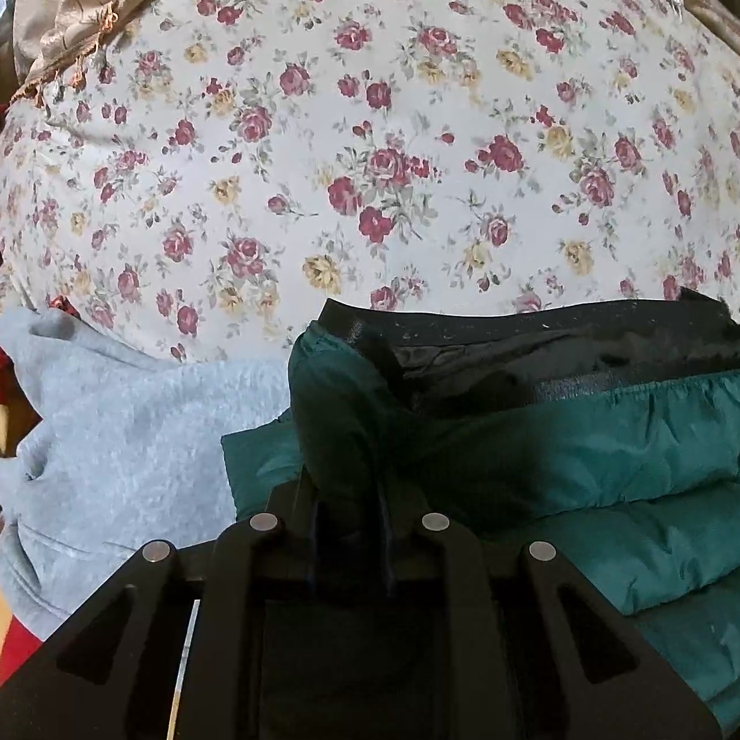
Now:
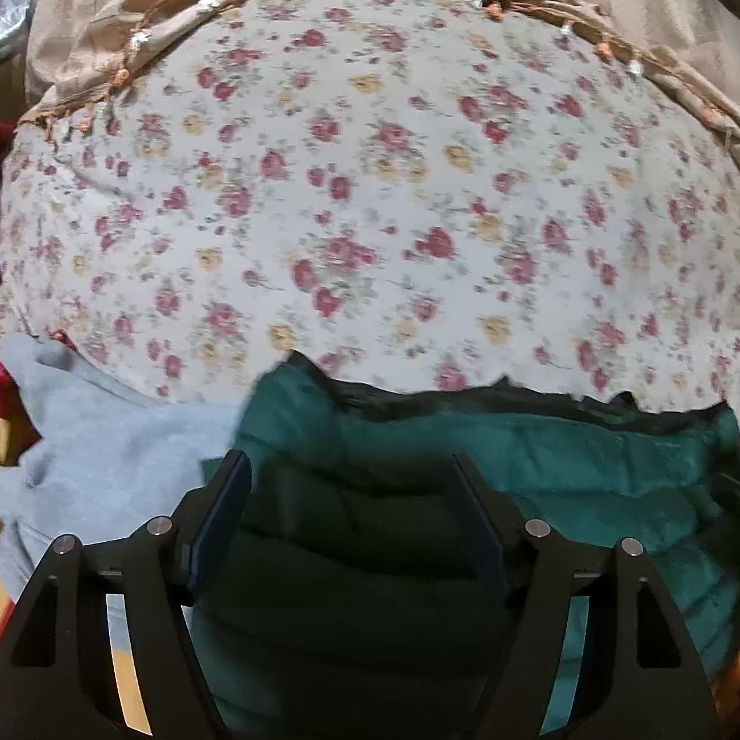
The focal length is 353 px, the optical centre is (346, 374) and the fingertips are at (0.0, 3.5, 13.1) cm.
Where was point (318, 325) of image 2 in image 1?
[366, 253]
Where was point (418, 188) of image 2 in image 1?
[472, 93]
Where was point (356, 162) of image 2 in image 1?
[395, 66]
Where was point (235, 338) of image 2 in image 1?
[262, 277]
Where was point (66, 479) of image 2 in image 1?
[68, 467]
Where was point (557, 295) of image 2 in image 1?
[637, 220]
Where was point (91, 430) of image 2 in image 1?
[94, 406]
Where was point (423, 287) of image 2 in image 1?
[492, 204]
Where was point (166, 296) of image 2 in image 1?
[176, 239]
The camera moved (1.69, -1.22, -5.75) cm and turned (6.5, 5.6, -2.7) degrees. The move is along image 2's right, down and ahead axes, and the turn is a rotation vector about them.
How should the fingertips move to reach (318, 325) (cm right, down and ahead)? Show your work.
Same point in image 1: (366, 253)
Lens distortion: too large to triangulate
Depth ≈ 27.8 cm
Right of the camera = (x - centre x) · depth / focal length = (318 - 346) · 27.8 / 353 = -2.2 cm
Down from the camera = (y - centre y) · depth / focal length = (325 - 374) · 27.8 / 353 = -3.9 cm
From the fingertips = (right, down, depth) - fingertips = (-2.2, -3.9, 27.8) - (0.0, 3.5, 13.1) = (-2.2, -7.4, 14.7) cm
Between the fingers? no
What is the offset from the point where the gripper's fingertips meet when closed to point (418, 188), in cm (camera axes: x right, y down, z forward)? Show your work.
Same point in image 1: (472, 93)
Lens distortion: too large to triangulate
Depth ≈ 25.3 cm
Right of the camera ≈ 5.8 cm
Down from the camera ≈ -15.0 cm
From the fingertips = (right, down, depth) - fingertips = (5.8, -15.0, 25.3) - (0.0, 3.5, 13.1) = (5.8, -18.5, 12.2) cm
Between the fingers? no
